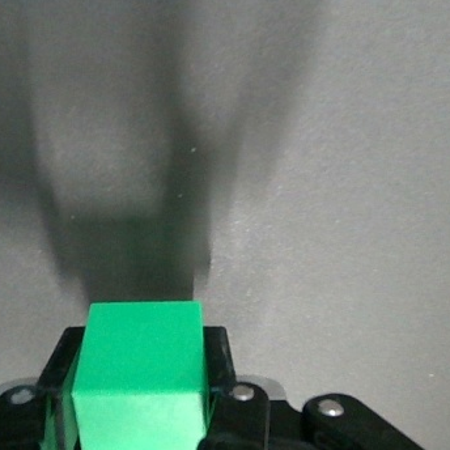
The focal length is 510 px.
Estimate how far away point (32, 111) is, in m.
0.140
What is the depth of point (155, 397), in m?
0.123
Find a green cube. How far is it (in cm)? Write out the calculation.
Position in the image: (140, 377)
Endpoints: (72, 390), (205, 387)
Size in pixels = sqrt((205 - 72)^2 + (390 - 387)^2) = 133 px
Physical size ≈ 3.3 cm
Depth = focal length * physical size / size in pixels = 510 * 3.3 / 133 = 12.7 cm
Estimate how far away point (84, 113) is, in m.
0.140
